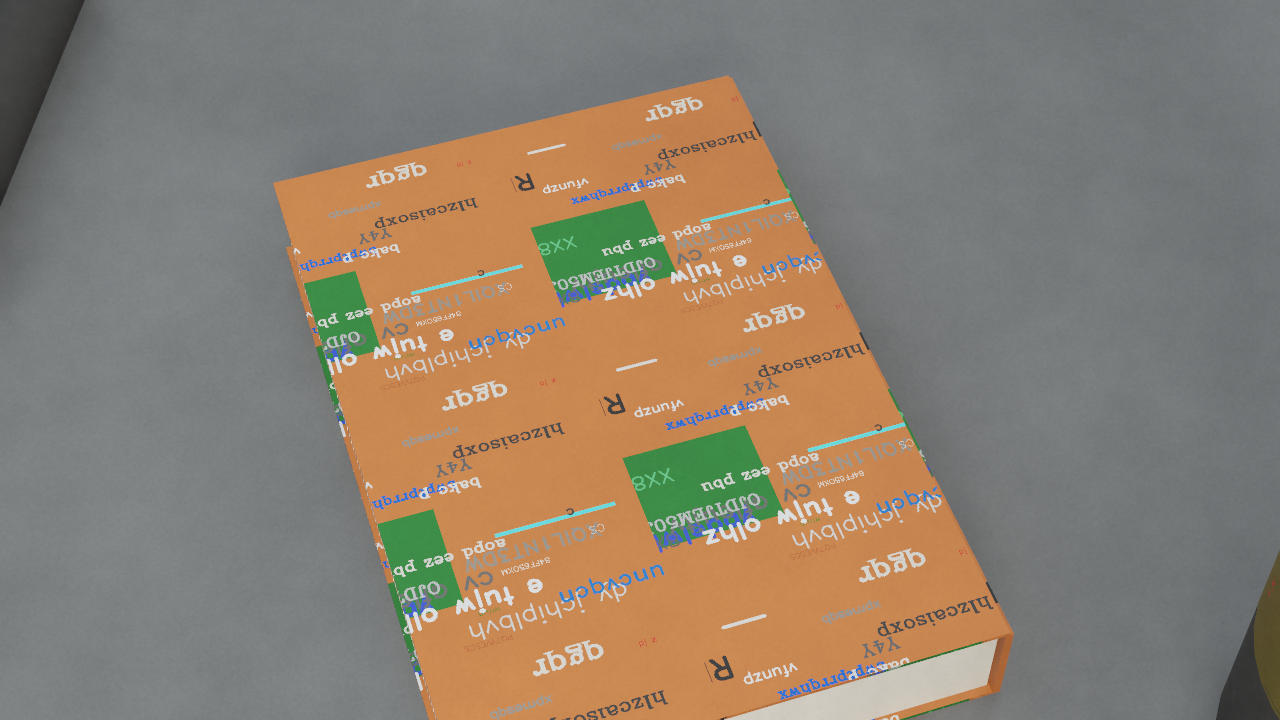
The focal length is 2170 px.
(1) Estimate how far from the lens the book seen at <630, 431> is. Give it in cm. A rough figure will do. Just the number.
Solution: 51
(2) distance camera the spot at pixel <744, 238>
Give it in cm. A rough figure will do. Just the number.
Solution: 55
(3) How far does the spot at pixel <621, 712> lie from the point of view of this shot? Give it in cm. A rough figure will do. Just the number.
Solution: 47
(4) camera to the spot at pixel <704, 405> distance pls
Give it in cm. A rough figure will do. Just the number.
Solution: 52
(5) In this photo, does the spot at pixel <385, 565> lie less than 40 cm from the point the shot was taken from? Write 1 for yes and 0 for no.
Solution: 0
(6) camera to the spot at pixel <204, 530> distance pls
Give it in cm. A rough figure will do. Just the number.
Solution: 53
